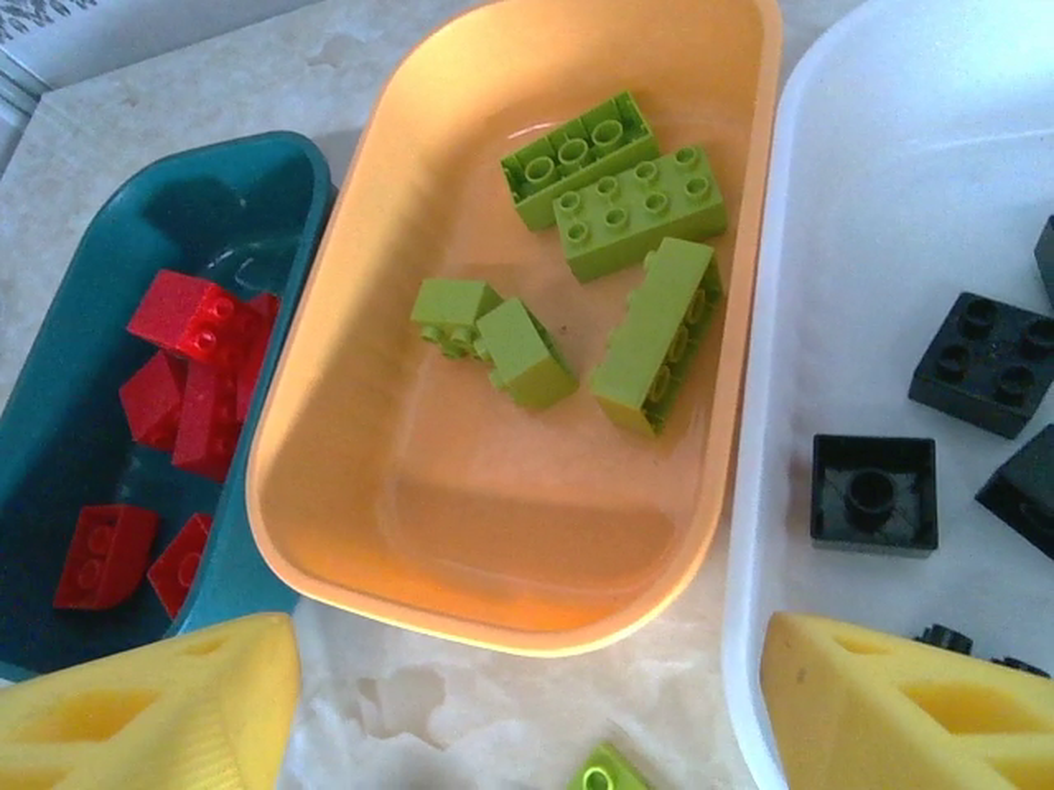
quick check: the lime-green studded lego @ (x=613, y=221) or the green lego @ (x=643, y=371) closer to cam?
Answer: the green lego
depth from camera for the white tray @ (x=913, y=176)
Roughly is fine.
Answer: around 23 centimetres
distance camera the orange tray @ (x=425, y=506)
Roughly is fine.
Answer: around 27 centimetres
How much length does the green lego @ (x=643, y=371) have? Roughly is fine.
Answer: around 7 centimetres
